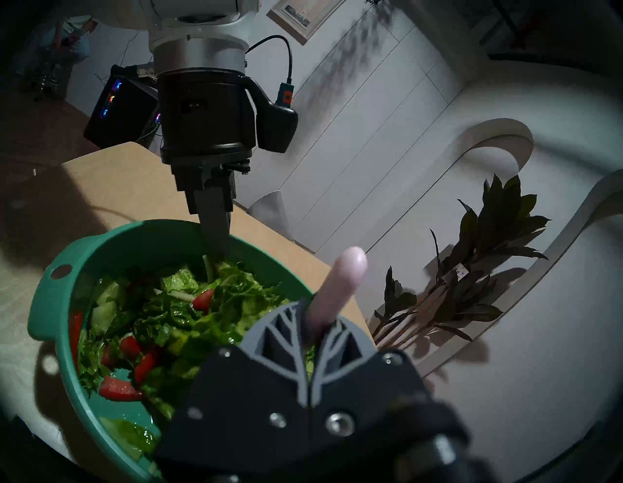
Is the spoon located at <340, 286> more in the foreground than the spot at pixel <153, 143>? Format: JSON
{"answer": true}
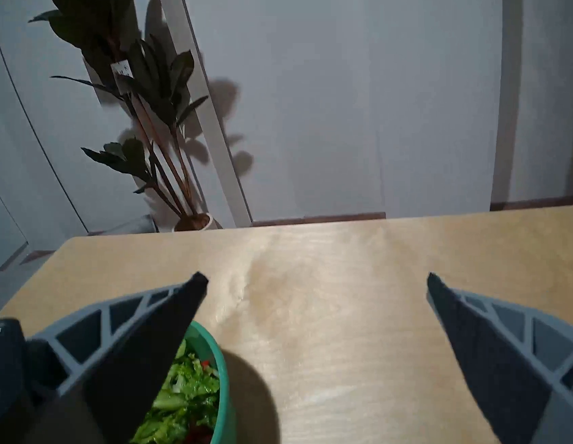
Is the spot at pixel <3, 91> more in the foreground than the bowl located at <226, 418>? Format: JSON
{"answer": false}
